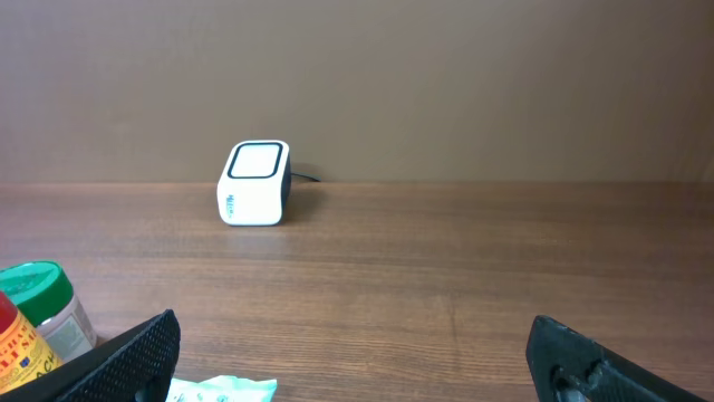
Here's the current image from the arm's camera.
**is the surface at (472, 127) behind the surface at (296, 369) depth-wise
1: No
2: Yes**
2

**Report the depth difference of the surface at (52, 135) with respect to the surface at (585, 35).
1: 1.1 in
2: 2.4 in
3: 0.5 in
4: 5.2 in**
4

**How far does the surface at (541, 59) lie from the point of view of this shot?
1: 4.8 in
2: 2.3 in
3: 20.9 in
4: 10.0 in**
3

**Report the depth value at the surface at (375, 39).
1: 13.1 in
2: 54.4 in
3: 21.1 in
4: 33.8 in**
3

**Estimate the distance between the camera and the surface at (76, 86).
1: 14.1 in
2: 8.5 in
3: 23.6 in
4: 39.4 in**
3

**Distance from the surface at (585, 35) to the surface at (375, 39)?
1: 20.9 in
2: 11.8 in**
2

